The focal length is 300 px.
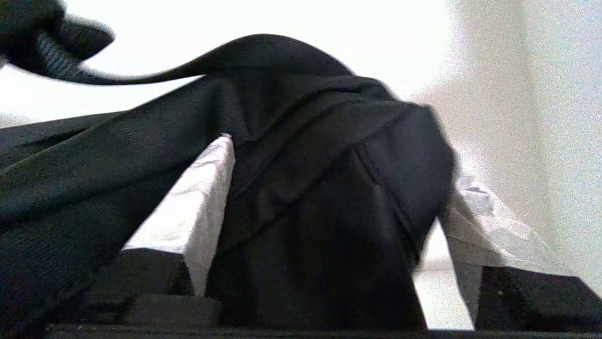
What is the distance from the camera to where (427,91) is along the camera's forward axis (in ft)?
1.278

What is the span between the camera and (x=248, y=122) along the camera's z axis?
6.04 inches

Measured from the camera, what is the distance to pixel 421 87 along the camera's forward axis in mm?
389

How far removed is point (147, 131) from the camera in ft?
0.472

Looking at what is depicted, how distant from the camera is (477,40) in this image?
1.211 feet

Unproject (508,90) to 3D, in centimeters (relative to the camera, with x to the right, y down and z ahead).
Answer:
(25.7, -10.1, 37.7)

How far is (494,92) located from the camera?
0.381 metres

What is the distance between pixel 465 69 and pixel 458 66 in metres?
0.010

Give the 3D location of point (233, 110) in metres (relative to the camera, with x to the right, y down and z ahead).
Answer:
(-0.036, -0.032, 0.157)

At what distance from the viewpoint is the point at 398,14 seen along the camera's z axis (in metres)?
0.369

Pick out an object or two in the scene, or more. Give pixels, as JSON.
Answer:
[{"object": "black bag", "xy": [324, 206]}]

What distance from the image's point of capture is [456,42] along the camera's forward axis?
37.3cm

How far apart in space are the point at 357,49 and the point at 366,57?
15mm
